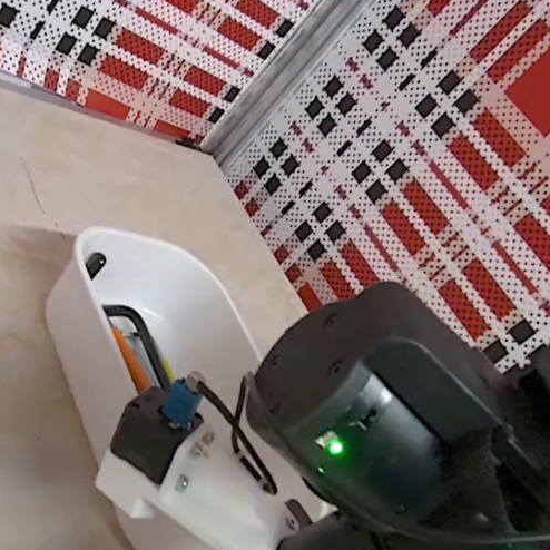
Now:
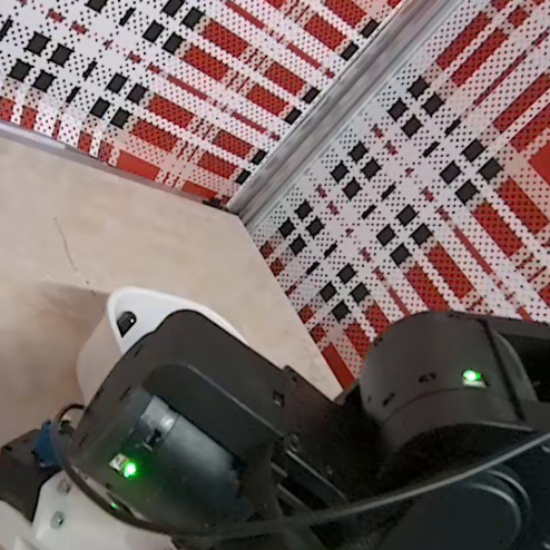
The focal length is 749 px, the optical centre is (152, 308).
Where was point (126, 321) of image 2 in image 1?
[95, 262]
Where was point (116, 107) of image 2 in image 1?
[83, 43]
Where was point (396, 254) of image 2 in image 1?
[372, 191]
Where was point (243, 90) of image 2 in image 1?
[214, 24]
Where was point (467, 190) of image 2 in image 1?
[442, 124]
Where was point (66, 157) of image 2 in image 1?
[31, 96]
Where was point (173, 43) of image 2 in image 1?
out of view
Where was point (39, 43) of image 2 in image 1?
out of view
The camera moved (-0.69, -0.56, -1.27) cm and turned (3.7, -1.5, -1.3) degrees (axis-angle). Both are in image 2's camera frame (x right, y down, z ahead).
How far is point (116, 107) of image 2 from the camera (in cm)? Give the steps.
Match in image 1: (83, 43)
Lens distortion: small, but non-square pixels can throw off triangulation
Estimated depth ≈ 84.6 cm
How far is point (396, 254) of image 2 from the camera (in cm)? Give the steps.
Match in image 1: (372, 191)
Lens distortion: small, but non-square pixels can throw off triangulation
Estimated depth ≈ 91.6 cm
